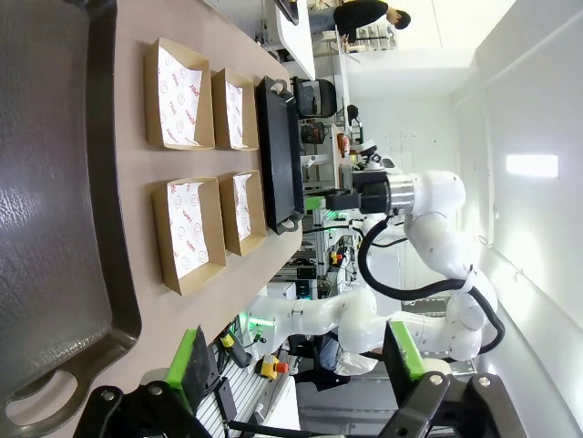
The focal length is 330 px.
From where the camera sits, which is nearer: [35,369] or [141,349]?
[35,369]

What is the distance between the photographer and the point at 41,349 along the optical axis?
21.3 centimetres

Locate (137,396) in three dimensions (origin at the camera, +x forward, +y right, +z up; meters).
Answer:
(0.088, -0.049, -0.056)

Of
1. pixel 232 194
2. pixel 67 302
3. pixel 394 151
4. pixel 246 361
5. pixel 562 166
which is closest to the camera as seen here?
pixel 67 302

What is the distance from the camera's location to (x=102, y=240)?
0.973 feet

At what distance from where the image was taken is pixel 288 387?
1.20m

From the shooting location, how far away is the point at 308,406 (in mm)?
3569

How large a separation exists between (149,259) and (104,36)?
265 millimetres

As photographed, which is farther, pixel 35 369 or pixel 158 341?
pixel 158 341

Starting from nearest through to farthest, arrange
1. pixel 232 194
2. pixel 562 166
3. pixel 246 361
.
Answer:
pixel 232 194 < pixel 246 361 < pixel 562 166

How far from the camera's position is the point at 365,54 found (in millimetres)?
3709

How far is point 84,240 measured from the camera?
279 mm

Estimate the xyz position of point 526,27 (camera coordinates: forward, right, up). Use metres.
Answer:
(2.120, 2.213, 1.839)

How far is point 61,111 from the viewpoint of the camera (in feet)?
0.80

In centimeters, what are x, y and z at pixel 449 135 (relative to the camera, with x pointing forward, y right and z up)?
(409.9, 219.9, 122.0)

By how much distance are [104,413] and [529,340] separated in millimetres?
3555

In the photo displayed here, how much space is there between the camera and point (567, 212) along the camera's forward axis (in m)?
1.97

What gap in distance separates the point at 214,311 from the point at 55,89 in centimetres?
40.9

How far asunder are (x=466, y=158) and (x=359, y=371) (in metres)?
3.07

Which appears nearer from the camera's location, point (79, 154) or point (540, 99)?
point (79, 154)

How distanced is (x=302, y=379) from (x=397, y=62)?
3.96m

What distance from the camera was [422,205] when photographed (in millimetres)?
639

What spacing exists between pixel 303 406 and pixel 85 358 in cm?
392.2
